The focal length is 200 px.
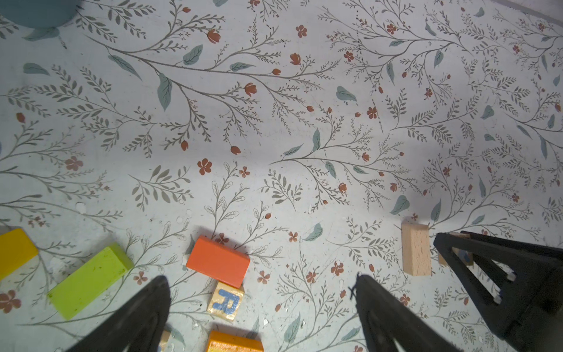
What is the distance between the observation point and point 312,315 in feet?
0.77

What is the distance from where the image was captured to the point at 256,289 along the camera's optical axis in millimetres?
225

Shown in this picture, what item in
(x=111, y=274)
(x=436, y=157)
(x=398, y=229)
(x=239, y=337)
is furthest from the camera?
(x=436, y=157)

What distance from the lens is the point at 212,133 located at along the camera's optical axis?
0.759 feet

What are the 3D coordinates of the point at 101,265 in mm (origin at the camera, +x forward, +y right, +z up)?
(185, -152, -80)

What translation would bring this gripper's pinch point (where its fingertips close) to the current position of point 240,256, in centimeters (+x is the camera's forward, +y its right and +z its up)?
(11.7, -2.6, -3.1)

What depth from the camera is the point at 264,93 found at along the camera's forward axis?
24.8 centimetres

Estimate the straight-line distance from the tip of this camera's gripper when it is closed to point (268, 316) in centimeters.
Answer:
16.4

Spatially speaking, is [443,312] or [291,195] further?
[443,312]

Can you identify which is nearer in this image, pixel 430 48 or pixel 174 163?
pixel 174 163

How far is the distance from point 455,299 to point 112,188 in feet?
1.49

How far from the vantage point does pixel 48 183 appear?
19.5cm

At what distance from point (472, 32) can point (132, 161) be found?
54.6 cm

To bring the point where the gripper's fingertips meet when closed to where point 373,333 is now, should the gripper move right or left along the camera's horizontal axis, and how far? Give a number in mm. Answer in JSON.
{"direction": "right", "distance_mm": 46}

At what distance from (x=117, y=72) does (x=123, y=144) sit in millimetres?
76

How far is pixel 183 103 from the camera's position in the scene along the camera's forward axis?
0.748 ft

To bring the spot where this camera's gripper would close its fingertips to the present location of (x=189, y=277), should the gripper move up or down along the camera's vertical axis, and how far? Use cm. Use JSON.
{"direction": "down", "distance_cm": 5.4}

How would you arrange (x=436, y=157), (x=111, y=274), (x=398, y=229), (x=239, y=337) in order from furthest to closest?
(x=436, y=157) → (x=398, y=229) → (x=239, y=337) → (x=111, y=274)

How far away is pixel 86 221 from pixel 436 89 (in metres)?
0.49

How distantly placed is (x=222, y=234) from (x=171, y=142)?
0.11 meters

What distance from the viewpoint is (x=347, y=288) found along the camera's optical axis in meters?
0.24

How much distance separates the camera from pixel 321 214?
0.25m

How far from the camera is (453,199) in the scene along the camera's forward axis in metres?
0.29

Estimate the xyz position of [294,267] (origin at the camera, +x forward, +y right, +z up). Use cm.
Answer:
(23.5, 3.4, -10.5)

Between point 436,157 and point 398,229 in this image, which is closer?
point 398,229

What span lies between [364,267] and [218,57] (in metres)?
0.31

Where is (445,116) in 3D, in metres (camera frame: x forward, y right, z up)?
(0.303, 0.278, 0.082)
